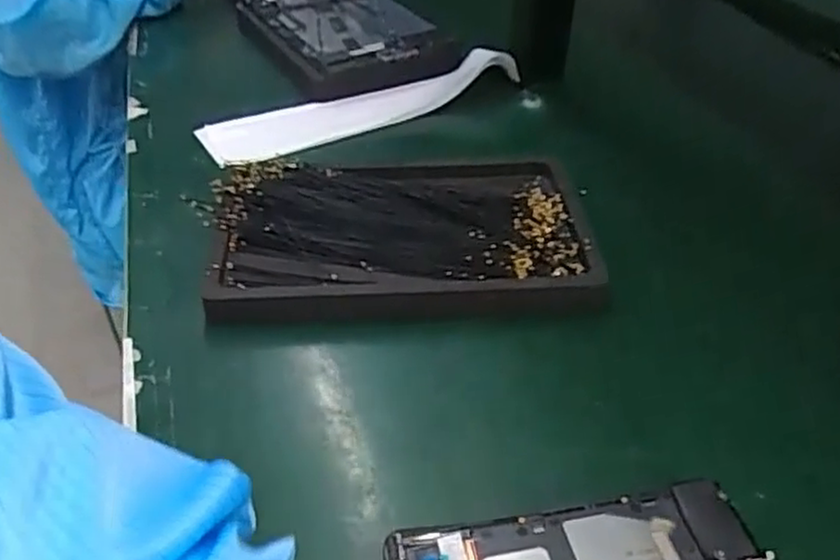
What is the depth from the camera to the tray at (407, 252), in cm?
50.0
